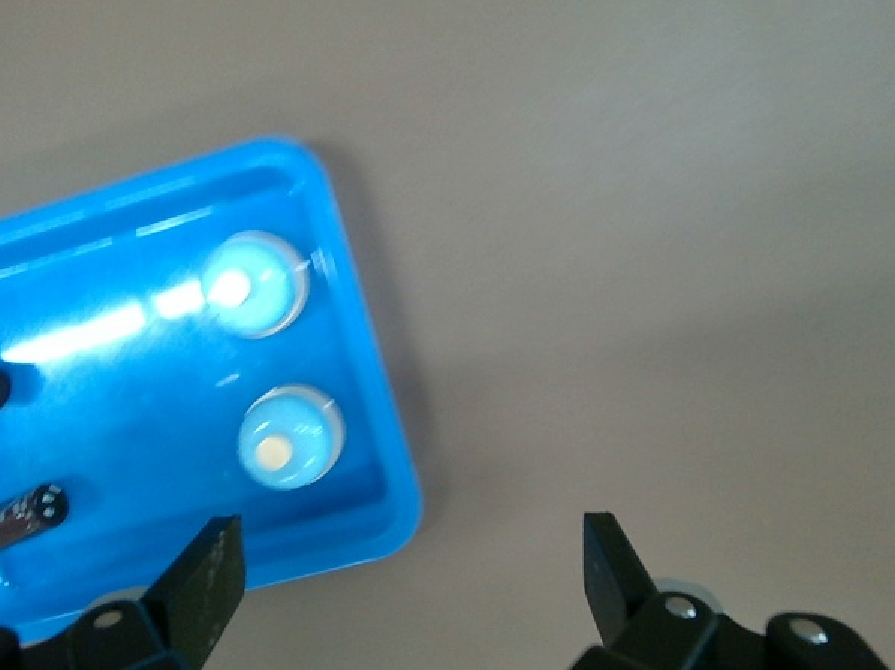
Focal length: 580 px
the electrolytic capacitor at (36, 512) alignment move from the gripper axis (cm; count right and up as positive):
(-25.4, -9.1)
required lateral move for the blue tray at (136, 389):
left
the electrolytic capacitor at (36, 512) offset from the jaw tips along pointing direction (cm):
19.8
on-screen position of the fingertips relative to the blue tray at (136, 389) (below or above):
below
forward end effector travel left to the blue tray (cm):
21.9
